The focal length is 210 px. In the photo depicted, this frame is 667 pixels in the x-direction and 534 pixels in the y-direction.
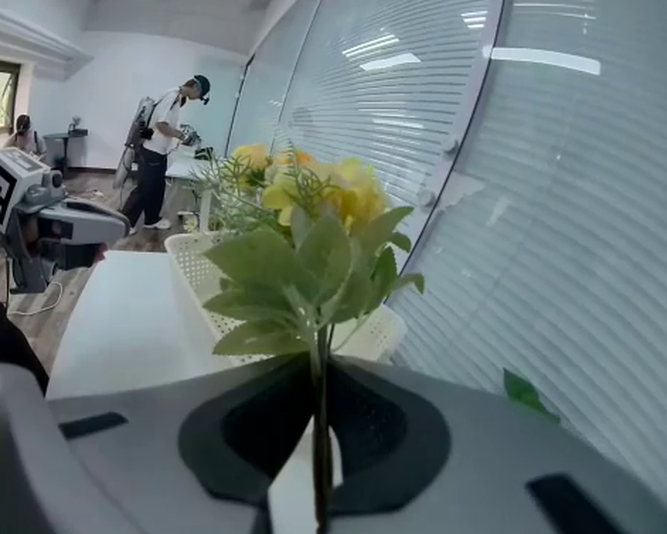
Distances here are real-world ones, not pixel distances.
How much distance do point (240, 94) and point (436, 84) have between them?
391.8 cm

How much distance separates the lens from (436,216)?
37.4cm

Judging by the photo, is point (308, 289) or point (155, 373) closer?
point (308, 289)

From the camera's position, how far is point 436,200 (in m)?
0.365

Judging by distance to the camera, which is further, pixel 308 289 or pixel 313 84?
pixel 313 84

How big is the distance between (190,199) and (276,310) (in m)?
3.408

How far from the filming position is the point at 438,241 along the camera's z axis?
37.5 centimetres

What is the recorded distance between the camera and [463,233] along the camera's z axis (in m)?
0.335

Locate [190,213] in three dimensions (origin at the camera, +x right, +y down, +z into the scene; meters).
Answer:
(-1.769, -0.646, 2.290)

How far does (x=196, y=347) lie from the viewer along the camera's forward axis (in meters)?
0.302

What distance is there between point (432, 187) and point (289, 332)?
37.7 cm

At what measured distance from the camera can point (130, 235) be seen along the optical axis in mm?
1551

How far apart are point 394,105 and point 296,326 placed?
1.816 feet

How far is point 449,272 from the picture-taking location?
0.359 m

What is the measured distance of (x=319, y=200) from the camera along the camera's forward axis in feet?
0.368

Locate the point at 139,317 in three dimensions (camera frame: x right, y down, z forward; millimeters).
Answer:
(-350, 99, 304)

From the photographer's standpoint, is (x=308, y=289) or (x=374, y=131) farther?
(x=374, y=131)
